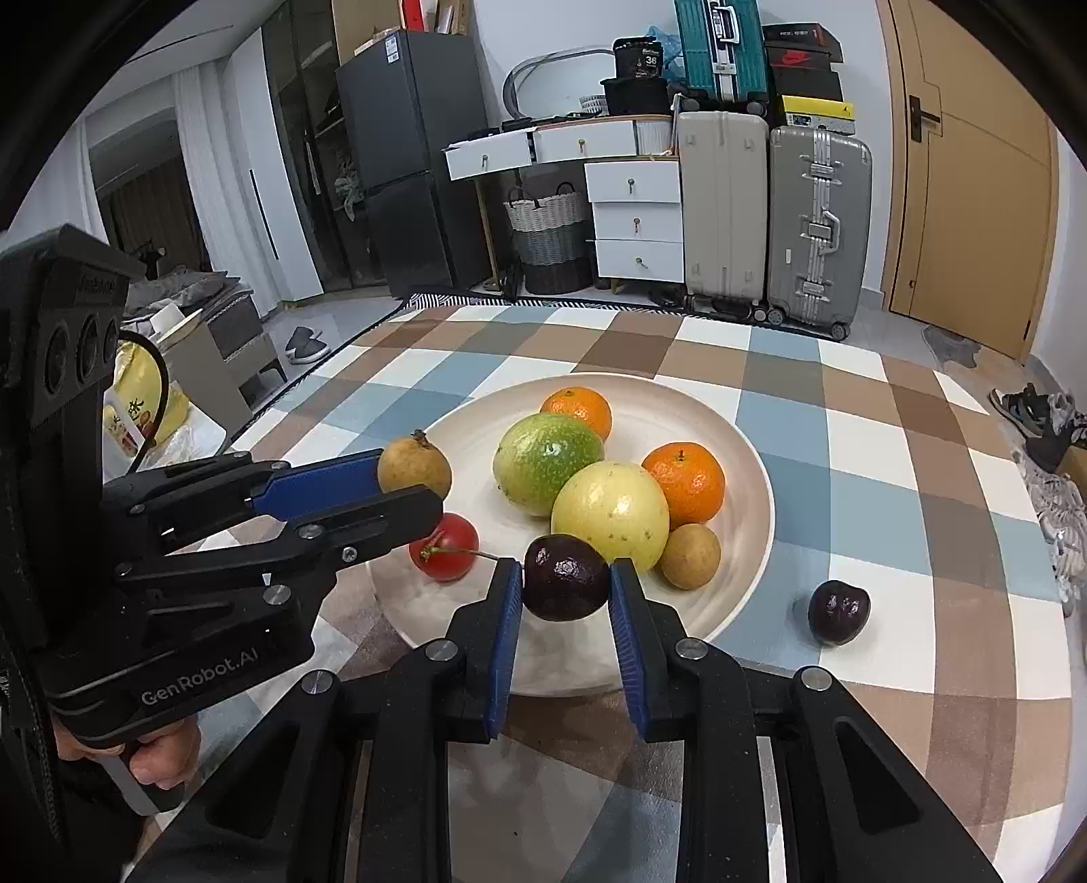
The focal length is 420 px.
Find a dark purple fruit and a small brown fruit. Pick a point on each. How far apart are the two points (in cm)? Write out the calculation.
Dark purple fruit: at (566, 578), depth ≈ 11.6 cm
Small brown fruit: at (691, 555), depth ≈ 16.1 cm
Difference across the image ≈ 5.1 cm
Depth difference = 16.1 - 11.6 = 4.5 cm
Straight-line distance = √(difference across the image² + depth difference²) = √(5.1² + 4.5²) = 6.8 cm
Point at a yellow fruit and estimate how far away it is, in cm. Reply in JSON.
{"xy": [609, 513], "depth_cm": 15.2}
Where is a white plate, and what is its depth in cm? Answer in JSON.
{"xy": [736, 440], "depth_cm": 20.6}
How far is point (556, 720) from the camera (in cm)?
14.2
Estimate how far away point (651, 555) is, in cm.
15.5
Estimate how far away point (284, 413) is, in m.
0.362
